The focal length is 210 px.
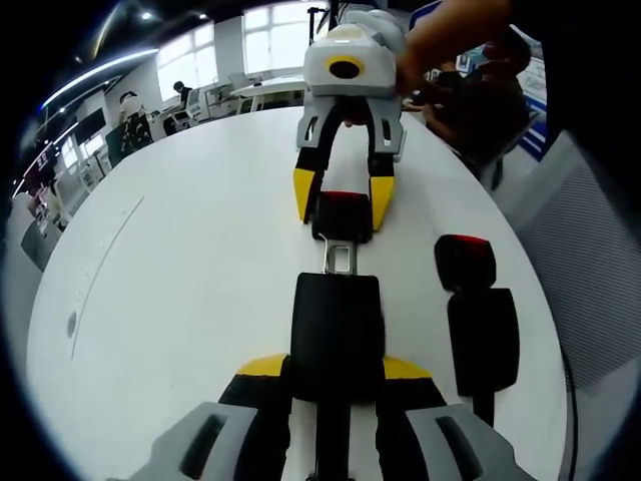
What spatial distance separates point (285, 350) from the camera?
127mm

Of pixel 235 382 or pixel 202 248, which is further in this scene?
pixel 202 248

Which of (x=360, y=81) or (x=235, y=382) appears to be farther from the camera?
(x=360, y=81)

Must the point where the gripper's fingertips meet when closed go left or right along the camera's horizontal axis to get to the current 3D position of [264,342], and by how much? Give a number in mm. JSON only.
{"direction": "left", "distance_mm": 48}

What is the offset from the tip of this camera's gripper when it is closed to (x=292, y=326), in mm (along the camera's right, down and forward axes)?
(-24, -22, -11)

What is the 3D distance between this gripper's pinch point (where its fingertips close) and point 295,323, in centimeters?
3.5

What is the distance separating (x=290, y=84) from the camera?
4.230 ft

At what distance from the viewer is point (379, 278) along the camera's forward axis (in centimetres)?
16.1

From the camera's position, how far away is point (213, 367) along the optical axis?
11.5 cm

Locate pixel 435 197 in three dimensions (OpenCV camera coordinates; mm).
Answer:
(125, -70, 227)

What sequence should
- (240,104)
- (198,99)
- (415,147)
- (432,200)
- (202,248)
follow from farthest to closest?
1. (198,99)
2. (240,104)
3. (415,147)
4. (432,200)
5. (202,248)

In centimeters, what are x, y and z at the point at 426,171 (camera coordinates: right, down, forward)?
(13.6, -12.2, 26.7)

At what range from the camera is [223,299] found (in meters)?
0.148

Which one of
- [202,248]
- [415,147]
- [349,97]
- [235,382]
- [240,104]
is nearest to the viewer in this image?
[235,382]

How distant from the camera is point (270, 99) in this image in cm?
178.0

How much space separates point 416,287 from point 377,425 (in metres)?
0.105

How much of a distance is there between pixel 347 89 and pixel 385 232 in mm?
137

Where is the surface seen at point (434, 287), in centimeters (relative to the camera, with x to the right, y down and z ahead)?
(8.2, 2.5, 15.5)

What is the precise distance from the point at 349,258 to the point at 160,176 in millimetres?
398

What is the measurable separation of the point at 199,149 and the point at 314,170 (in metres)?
0.350

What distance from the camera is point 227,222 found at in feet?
0.651

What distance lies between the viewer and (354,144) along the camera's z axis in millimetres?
313

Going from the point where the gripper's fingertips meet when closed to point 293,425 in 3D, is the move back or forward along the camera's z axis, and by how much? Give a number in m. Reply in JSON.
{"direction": "back", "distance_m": 0.020}

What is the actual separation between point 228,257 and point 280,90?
6.015 feet

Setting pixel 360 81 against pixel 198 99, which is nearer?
pixel 360 81

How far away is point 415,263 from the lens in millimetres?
170

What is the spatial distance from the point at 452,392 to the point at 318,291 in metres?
0.115
